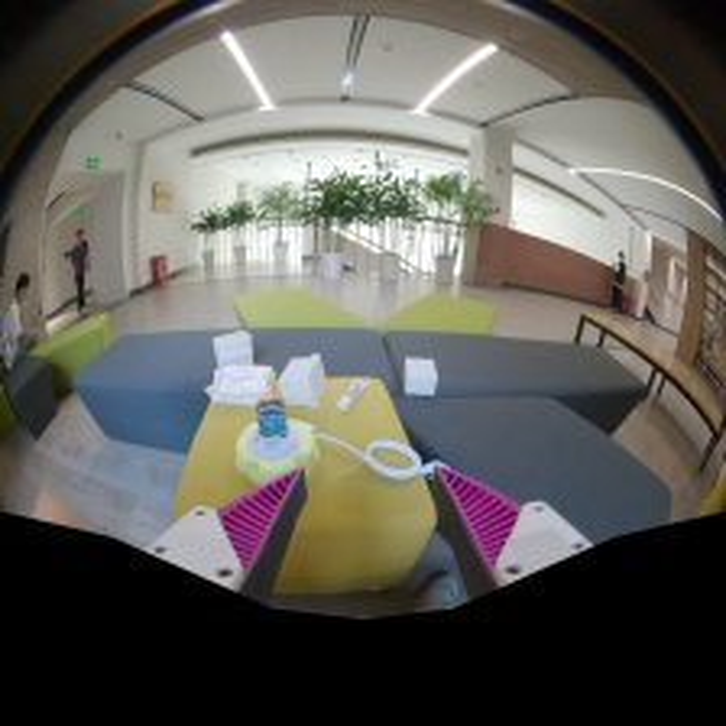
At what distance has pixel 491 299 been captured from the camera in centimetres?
367.9

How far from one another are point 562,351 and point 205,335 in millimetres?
1519

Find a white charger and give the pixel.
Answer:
[390, 445]

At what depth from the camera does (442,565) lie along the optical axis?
1.913 ft

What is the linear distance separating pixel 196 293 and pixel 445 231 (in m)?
4.155

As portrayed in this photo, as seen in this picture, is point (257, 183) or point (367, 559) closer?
point (367, 559)

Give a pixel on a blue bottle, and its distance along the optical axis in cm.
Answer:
[273,426], 42.0 cm

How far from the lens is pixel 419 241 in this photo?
190.54 inches

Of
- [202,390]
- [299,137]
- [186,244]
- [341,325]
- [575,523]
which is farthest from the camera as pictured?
[186,244]

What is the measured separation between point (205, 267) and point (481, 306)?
564.7 cm

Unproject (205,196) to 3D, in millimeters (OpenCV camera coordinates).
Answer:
(-3739, -3939, 5050)

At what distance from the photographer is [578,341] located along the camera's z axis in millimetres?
2153

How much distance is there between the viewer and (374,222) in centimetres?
375.4

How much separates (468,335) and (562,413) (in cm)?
54.4

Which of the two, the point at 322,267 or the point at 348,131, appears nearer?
the point at 322,267

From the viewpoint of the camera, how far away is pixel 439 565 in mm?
584

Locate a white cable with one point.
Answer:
(364, 452)

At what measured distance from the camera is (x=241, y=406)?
0.565 m

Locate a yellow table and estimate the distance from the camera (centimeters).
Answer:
(341, 536), 33.9 centimeters

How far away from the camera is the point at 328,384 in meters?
0.655

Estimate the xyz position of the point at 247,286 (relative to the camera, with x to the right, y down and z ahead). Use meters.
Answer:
(-1.614, -1.054, 3.639)
